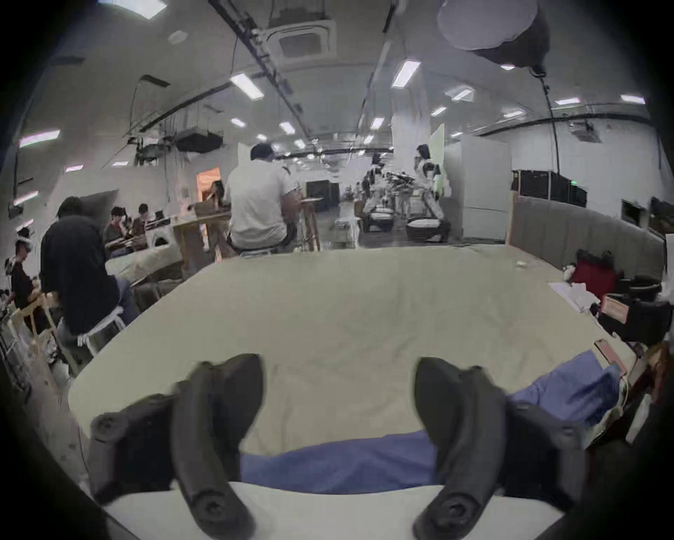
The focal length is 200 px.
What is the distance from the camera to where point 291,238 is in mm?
1730

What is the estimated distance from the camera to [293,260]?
1019 mm

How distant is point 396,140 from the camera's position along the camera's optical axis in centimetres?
493.2

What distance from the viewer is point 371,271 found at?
2.657ft

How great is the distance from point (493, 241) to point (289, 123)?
721.5cm

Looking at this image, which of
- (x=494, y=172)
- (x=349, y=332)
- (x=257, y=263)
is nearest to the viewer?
(x=349, y=332)

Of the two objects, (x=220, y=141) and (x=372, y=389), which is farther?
(x=220, y=141)

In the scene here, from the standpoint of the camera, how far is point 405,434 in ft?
0.71

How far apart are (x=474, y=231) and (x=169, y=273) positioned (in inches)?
168.19

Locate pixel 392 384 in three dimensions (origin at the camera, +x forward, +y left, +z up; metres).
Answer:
(0.315, -0.099, -0.204)

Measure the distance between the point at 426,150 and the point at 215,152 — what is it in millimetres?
6785

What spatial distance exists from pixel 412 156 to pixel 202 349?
247.93 inches

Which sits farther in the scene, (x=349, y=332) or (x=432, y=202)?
(x=432, y=202)

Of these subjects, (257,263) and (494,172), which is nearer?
(257,263)

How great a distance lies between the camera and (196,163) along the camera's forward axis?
5.51 meters

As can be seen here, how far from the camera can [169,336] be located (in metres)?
0.45

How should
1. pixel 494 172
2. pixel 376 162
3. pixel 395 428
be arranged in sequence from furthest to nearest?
pixel 376 162, pixel 494 172, pixel 395 428

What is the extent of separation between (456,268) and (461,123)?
27.936 feet

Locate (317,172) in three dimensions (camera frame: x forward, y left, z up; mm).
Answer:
(7351, 789, 3921)

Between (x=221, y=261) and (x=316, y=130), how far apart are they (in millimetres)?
7739

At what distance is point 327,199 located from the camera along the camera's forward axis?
748.1 centimetres

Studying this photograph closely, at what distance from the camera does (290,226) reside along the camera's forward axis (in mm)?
1709

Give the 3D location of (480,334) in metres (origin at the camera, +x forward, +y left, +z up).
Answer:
(0.390, -0.348, -0.156)
